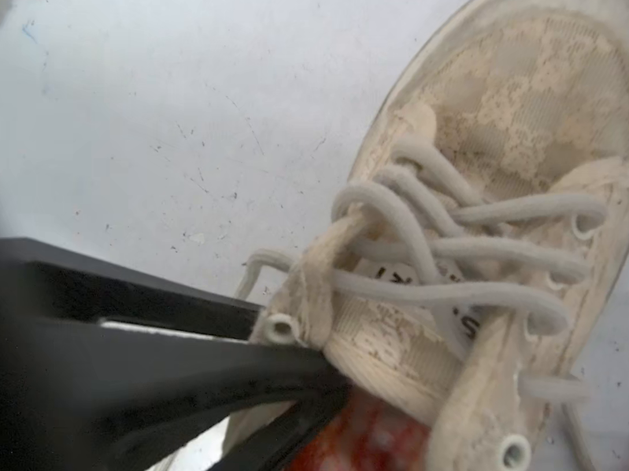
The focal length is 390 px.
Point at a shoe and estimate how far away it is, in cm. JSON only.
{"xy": [448, 288], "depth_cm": 8.8}
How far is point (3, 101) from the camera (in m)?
0.252
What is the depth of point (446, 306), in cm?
8.8
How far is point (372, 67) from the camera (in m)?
0.184
